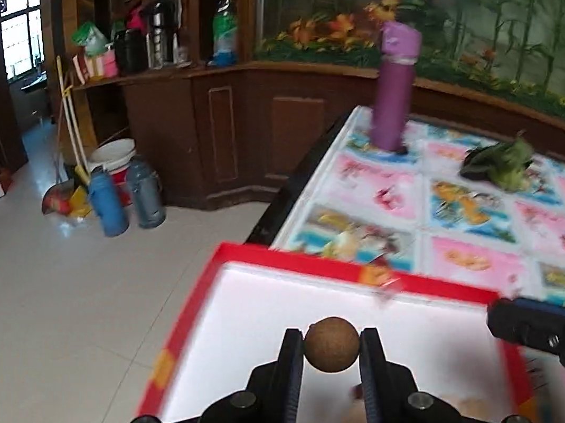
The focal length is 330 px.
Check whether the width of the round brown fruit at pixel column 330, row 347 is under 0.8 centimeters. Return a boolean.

False

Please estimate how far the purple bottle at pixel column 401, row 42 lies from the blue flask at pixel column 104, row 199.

140.9 centimeters.

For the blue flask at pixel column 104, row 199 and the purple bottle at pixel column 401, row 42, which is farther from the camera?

The blue flask.

